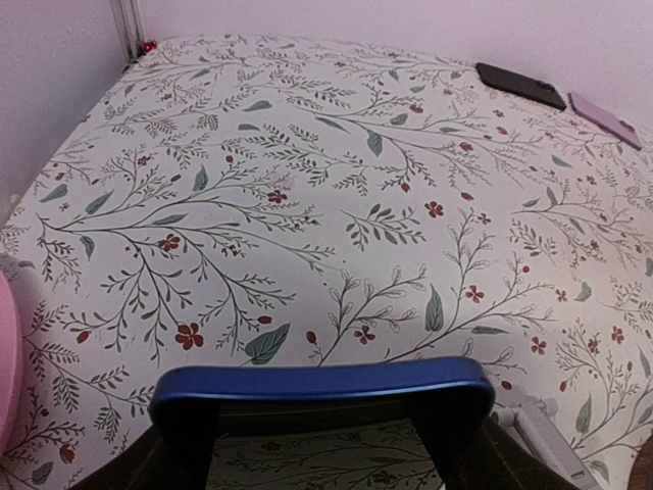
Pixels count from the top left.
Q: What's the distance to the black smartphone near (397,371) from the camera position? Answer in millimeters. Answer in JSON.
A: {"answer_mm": 60}
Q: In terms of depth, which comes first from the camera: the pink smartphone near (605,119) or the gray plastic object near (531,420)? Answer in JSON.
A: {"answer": "gray plastic object"}
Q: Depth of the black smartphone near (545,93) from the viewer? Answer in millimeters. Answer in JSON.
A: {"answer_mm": 425}
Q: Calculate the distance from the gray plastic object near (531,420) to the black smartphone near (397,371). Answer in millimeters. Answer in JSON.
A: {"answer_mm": 154}
